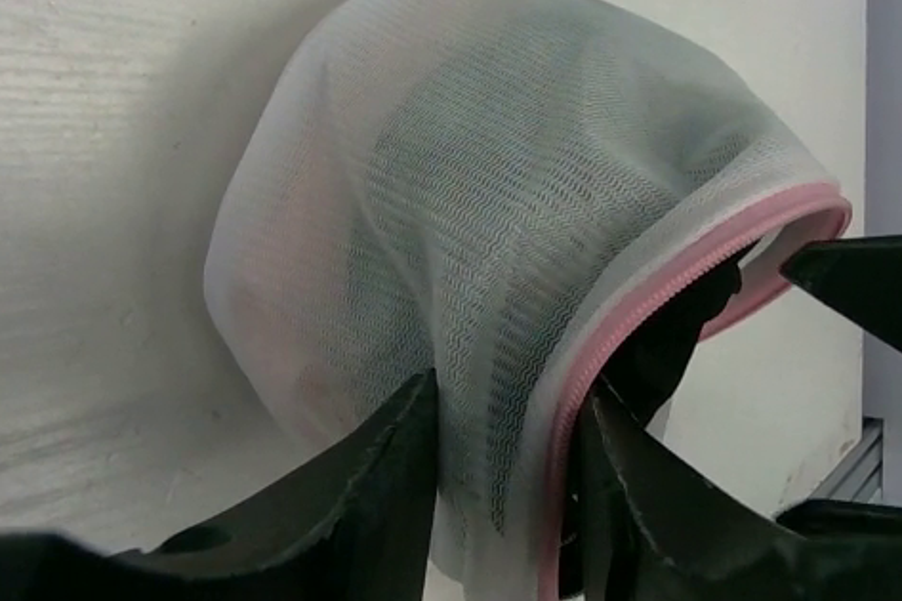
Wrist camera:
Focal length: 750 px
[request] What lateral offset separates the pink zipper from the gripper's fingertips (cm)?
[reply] Right by 5.4 cm
